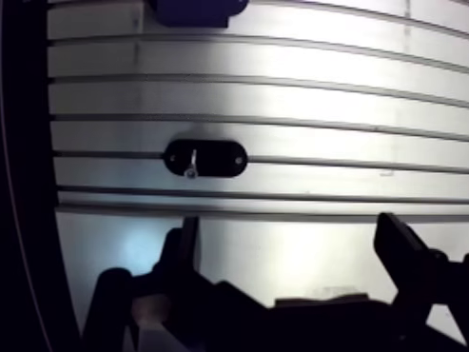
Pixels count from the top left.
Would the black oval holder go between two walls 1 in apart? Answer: no
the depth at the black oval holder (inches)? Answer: 17.7 in
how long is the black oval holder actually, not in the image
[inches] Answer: 4.2 in
